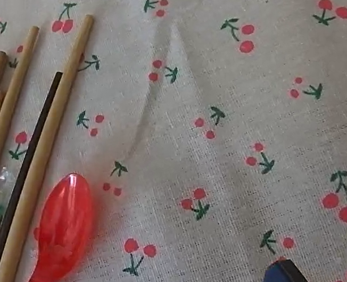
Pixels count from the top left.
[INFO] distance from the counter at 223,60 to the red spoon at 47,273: 12 centimeters
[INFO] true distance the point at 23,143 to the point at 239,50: 11 centimeters
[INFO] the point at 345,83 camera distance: 15 centimeters
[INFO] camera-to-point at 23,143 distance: 18 centimeters
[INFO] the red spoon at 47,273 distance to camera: 15 centimeters
